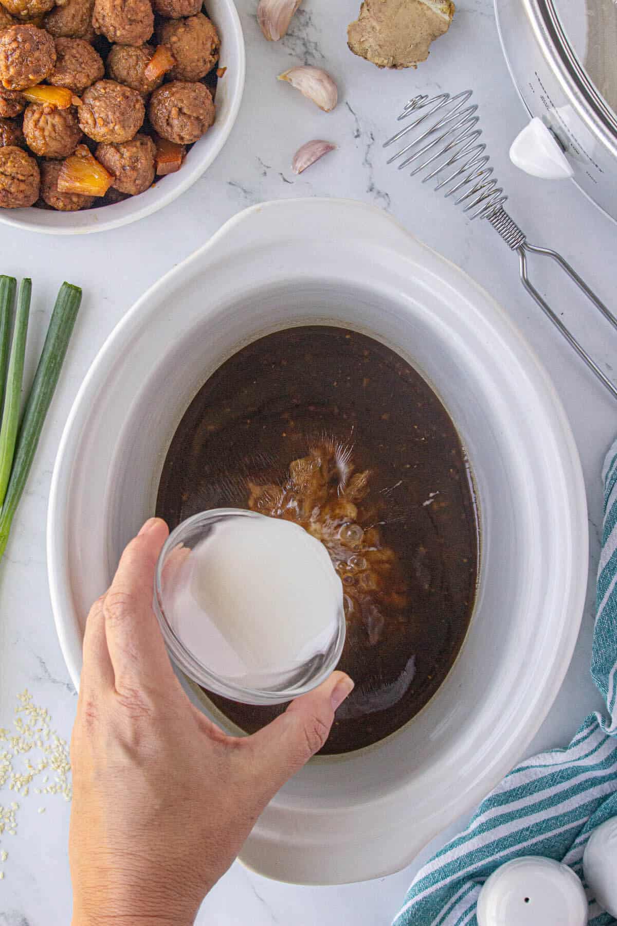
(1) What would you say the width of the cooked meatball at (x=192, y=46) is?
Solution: Somewhere near 33 mm.
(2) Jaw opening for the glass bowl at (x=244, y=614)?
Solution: roughly 84 mm
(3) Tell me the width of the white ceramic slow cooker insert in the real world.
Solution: Approximately 272 mm.
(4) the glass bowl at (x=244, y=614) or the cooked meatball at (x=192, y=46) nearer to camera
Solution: The glass bowl sits closer.
